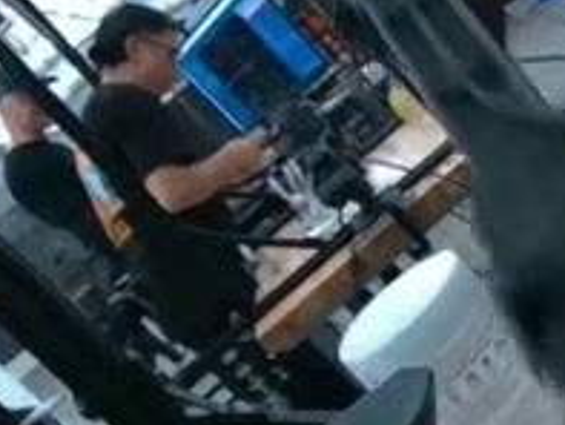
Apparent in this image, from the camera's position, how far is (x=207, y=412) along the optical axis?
71.4 cm

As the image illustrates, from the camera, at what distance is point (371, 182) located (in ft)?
7.352

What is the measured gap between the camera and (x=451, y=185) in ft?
6.365

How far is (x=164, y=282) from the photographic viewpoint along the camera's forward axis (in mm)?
2348

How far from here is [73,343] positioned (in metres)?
0.701

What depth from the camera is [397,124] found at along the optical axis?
2.906m

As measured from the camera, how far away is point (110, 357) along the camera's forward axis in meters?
0.705

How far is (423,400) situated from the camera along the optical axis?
0.302 ft

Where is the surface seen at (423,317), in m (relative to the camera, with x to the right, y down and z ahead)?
(0.090, 0.067, 0.590)

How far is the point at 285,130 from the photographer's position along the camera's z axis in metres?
2.565

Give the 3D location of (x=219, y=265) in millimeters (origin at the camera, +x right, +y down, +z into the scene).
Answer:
(-137, 128, 2317)

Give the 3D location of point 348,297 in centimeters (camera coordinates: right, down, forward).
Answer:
(14.3, 17.8, 198.0)
